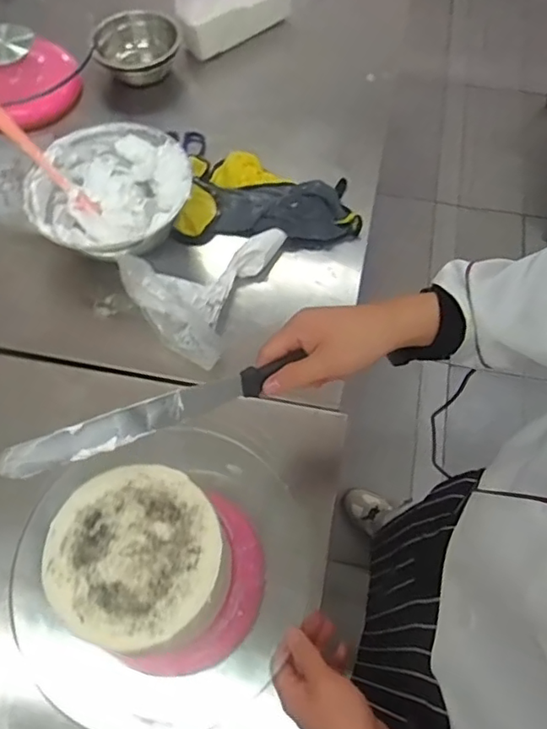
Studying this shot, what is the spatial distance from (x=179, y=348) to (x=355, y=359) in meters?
0.339

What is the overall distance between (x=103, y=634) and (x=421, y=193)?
169.3 cm

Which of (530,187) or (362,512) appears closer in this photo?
(362,512)

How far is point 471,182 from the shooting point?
194.1 cm

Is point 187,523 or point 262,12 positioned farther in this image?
point 262,12

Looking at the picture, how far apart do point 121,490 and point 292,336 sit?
0.660 ft

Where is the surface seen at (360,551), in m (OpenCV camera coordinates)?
(0.204, 0.440, 1.359)

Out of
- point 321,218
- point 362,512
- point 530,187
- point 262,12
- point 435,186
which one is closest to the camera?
point 321,218

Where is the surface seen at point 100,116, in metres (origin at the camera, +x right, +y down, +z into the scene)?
(-0.313, -0.451, 1.049)

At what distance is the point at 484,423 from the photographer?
1.376 meters

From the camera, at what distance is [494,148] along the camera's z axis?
6.609 ft

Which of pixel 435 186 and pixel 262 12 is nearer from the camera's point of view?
pixel 262 12

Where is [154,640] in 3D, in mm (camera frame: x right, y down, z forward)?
(-93, 216, 451)

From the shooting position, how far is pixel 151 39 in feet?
3.269

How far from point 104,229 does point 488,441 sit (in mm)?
1014

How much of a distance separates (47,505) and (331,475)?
0.404 meters

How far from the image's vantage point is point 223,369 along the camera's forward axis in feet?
2.565

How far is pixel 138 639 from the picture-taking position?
1.478ft

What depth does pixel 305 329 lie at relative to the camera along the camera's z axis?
1.609 ft

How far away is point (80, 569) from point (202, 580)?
10.0cm

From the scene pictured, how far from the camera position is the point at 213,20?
985mm

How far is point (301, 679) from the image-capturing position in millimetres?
518

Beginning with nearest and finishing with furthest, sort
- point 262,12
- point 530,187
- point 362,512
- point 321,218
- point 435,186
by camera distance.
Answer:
point 321,218 < point 262,12 < point 362,512 < point 435,186 < point 530,187
